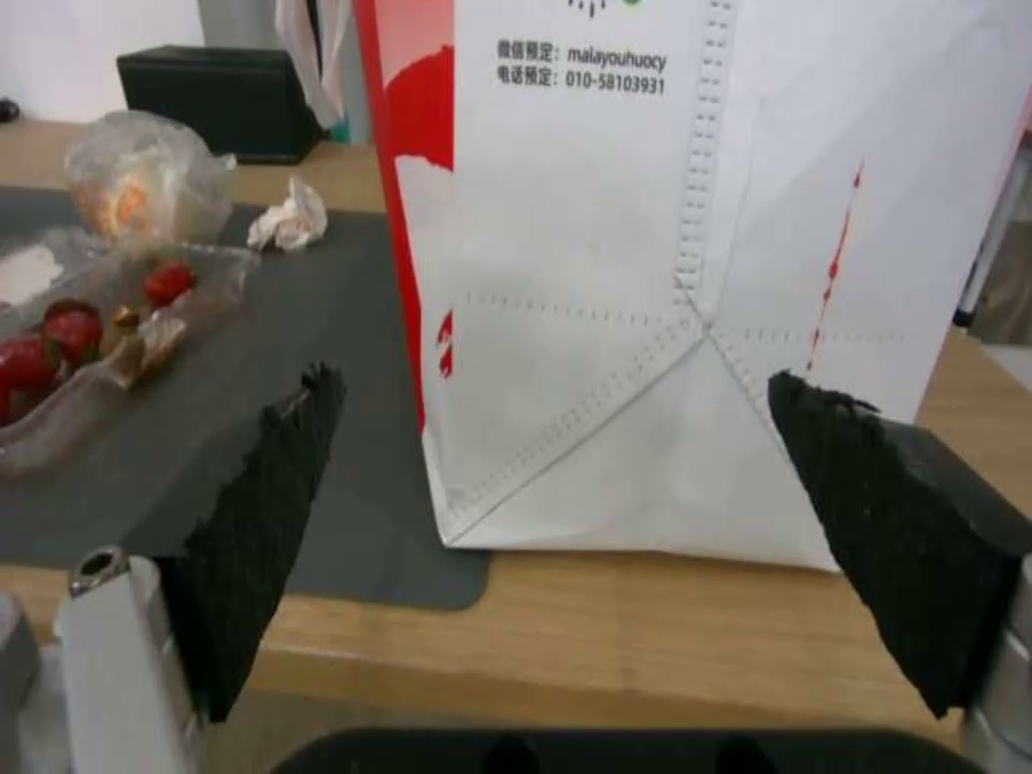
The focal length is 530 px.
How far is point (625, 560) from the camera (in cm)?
25.4
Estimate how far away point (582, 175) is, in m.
0.189
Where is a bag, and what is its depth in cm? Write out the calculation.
Location: (667, 268)
Edges: (404, 285), (964, 285)
Apparent size = 964 - 404 = 560 px
Real size ≈ 22.0 cm
Depth = focal length · real size / apparent size = 530 · 22.0 / 560 = 20.8 cm
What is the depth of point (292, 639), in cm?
22.6
